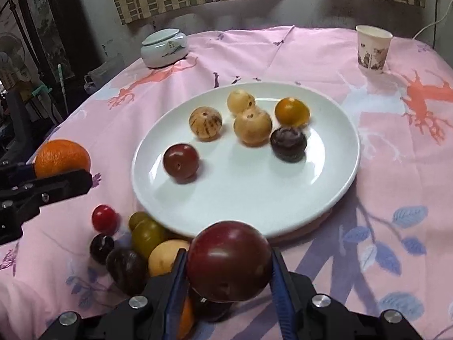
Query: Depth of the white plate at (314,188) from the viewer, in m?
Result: 0.230 m
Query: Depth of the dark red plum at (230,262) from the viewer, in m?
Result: 0.104 m
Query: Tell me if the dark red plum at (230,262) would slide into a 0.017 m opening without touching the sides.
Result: no
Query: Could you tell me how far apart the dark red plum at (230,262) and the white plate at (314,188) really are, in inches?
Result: 6.1 in
